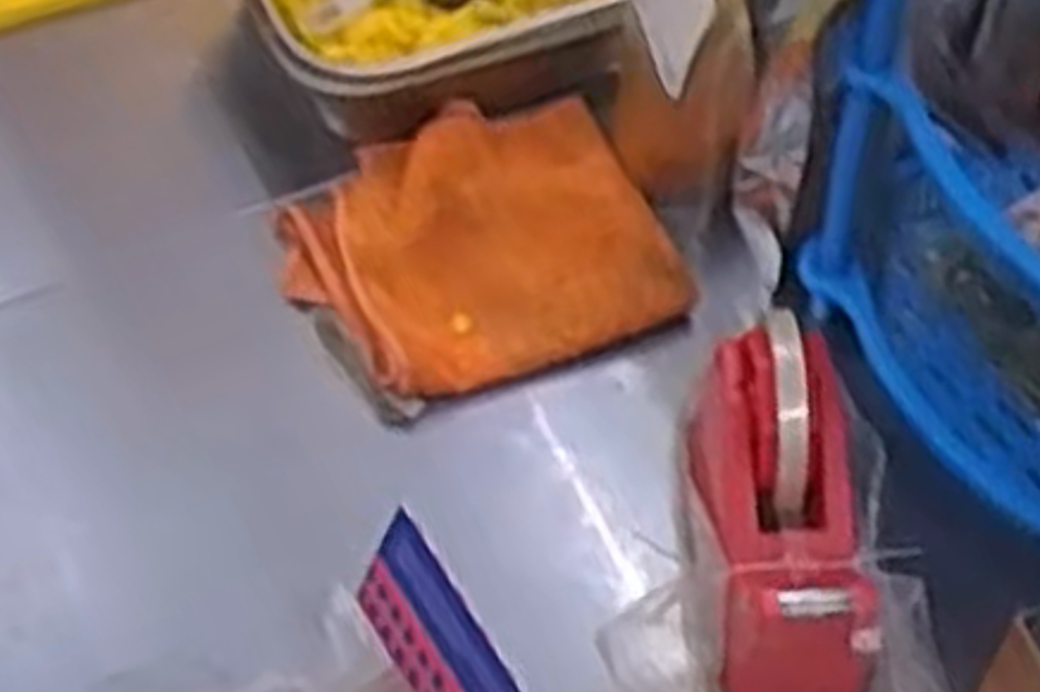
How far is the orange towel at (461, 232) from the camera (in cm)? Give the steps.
Opposite edges: (286, 298), (622, 166)
True size: about 18.9 cm
Size in the image = sqrt((622 - 286)^2 + (298 - 166)^2) = 361 px
Focal length: about 1680 px
Depth = focal length * true size / size in the image = 1680 * 18.9 / 361 = 88.0 cm
